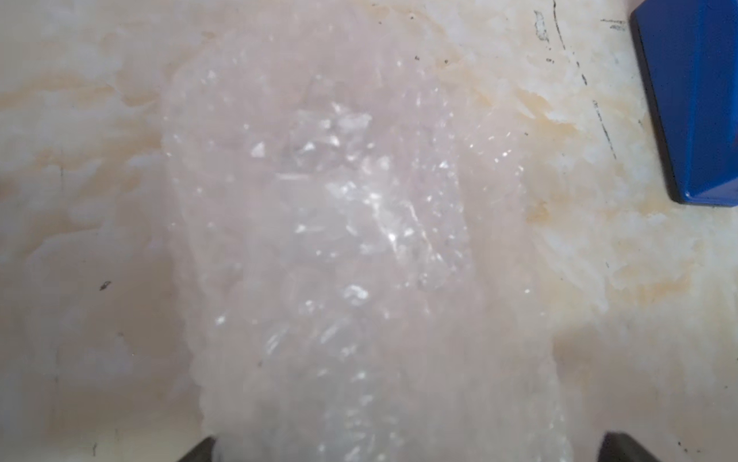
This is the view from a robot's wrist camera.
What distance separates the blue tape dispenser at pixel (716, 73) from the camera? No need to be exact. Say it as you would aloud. two hundred twenty millimetres
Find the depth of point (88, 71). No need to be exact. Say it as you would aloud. one hundred eighty-seven millimetres
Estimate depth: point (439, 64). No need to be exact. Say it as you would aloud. two hundred thirty-one millimetres
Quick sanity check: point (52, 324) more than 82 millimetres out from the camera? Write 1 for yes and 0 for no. 1
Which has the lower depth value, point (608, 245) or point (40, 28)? point (40, 28)
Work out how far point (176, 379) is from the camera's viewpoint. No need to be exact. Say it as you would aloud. one hundred sixty-two millimetres
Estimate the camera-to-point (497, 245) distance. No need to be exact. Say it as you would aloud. two hundred eight millimetres
